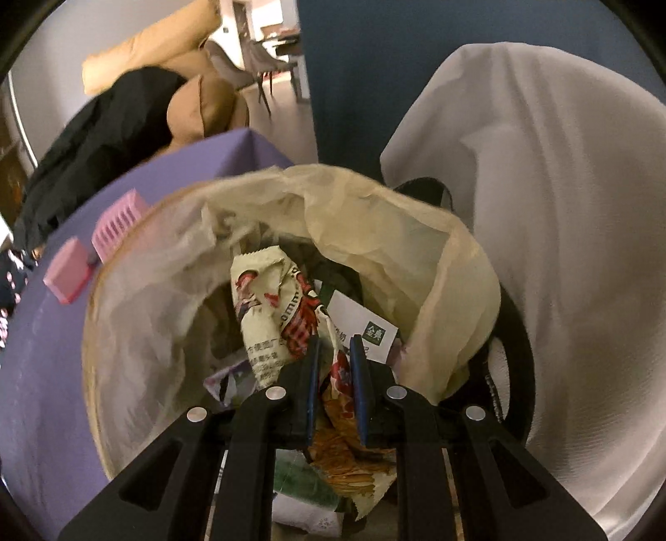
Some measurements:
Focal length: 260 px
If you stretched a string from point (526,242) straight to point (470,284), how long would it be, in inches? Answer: 1.8 in
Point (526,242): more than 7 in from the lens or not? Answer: No
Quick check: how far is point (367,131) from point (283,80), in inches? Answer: 150.1 in
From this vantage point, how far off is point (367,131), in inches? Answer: 10.6 in
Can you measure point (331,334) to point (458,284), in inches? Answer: 2.8 in
